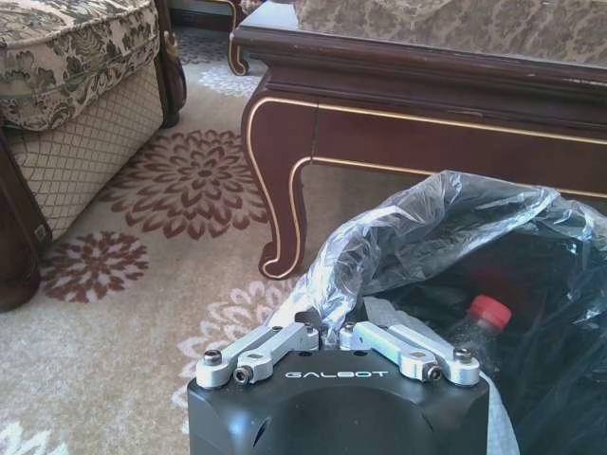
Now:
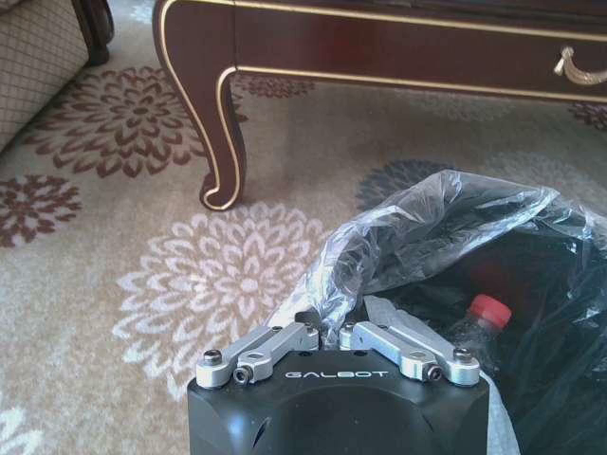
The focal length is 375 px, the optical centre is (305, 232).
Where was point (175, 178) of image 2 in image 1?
[235, 243]
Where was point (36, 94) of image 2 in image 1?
[118, 157]
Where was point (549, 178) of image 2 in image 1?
out of view
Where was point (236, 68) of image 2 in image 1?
[311, 158]
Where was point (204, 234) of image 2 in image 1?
[261, 303]
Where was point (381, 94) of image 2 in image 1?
hidden
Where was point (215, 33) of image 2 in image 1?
[297, 129]
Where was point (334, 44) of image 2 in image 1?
[405, 143]
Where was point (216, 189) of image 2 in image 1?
[276, 259]
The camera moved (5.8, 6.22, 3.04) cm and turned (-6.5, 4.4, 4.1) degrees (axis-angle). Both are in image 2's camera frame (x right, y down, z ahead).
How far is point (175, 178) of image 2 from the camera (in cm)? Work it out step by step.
In image 1: (235, 243)
Lens distortion: small
Corrected for the turn = (235, 243) rotated by (6.5, -4.4, -4.1) degrees = (204, 206)
Parallax in x = 204 − 175 = 29 px
Pixels from centre = 204 − 305 = -101 px
Depth = (focal length × move right − pixels from centre × move ahead) / parallax = (375 × 5.8 − (-101) × 3.04) / 29 = (2175 − (-307.04)) / 29 = 2482.04 / 29 = 85.6 cm
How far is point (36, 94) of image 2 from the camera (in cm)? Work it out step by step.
In image 1: (118, 157)
Lens distortion: small
Corrected for the turn = (118, 157) rotated by (6.5, -4.4, -4.1) degrees = (68, 123)
Parallax in x = 68 − 36 = 32 px
Pixels from centre = 68 − 305 = -237 px
Depth = (focal length × move right − pixels from centre × move ahead) / parallax = (375 × 5.8 − (-237) × 3.04) / 32 = (2175 − (-720.48)) / 32 = 2895.48 / 32 = 90.5 cm
